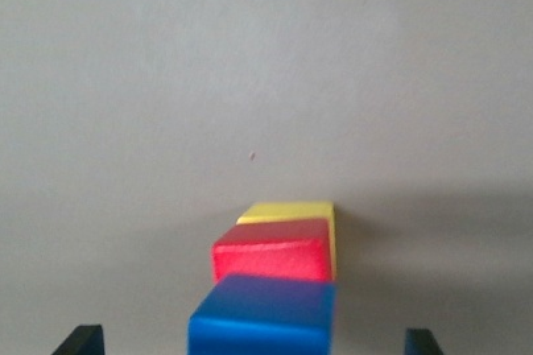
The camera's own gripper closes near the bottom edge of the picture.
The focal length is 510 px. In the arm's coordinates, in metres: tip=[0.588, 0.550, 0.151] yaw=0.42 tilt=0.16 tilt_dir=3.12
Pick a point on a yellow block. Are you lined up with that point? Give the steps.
Yellow block: at (304, 207)
Spot straight below the gripper: (259, 342)
Gap right in the image ≈ -0.002 m
Gap up in the image ≈ 0.023 m
Image right, in the arm's axes = (cos(yaw), sin(yaw)) = (cos(0.42), sin(0.42)) = (0.913, 0.408)
Image up, in the arm's axes = (-sin(yaw), cos(yaw)) = (-0.408, 0.913)
Move = gap right · image right + gap up · image up = -0.002 · (0.913, 0.408) + 0.023 · (-0.408, 0.913) = (-0.011, 0.020) m
Goal = tip + move = (0.588, 0.550) + (-0.011, 0.020) = (0.577, 0.570) m
Length of the move = √((-0.011)² + 0.020²) = 0.023 m
Lined up (within 0.02 m)? 0.023 ≥ 0.02, so no
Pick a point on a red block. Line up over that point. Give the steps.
Red block: at (288, 250)
Spot straight below the gripper: (259, 342)
Gap right in the image ≈ 0.001 m
Gap up in the image ≈ 0.018 m
Image right, in the arm's axes = (cos(yaw), sin(yaw)) = (cos(0.42), sin(0.42)) = (0.913, 0.408)
Image up, in the arm's axes = (-sin(yaw), cos(yaw)) = (-0.408, 0.913)
Move = gap right · image right + gap up · image up = 0.001 · (0.913, 0.408) + 0.018 · (-0.408, 0.913) = (-0.006, 0.017) m
Goal = tip + move = (0.588, 0.550) + (-0.006, 0.017) = (0.582, 0.567) m
Length of the move = √((-0.006)² + 0.017²) = 0.018 m
Lined up to begin with (within 0.02 m)? 0.018 < 0.02, so yes
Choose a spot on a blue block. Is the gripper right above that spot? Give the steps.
Blue block: at (259, 333)
Spot straight below the gripper: (259, 342)
Gap right in the image ≈ -0.001 m
Gap up in the image ≈ 0.004 m
Image right, in the arm's axes = (cos(yaw), sin(yaw)) = (cos(0.42), sin(0.42)) = (0.913, 0.408)
Image up, in the arm's axes = (-sin(yaw), cos(yaw)) = (-0.408, 0.913)
Move = gap right · image right + gap up · image up = -0.001 · (0.913, 0.408) + 0.004 · (-0.408, 0.913) = (-0.003, 0.003) m
Goal = tip + move = (0.588, 0.550) + (-0.003, 0.003) = (0.585, 0.553) m
Length of the move = √((-0.003)² + 0.003²) = 0.004 m
Lined up (within 0.02 m)? 0.004 < 0.02, so yes
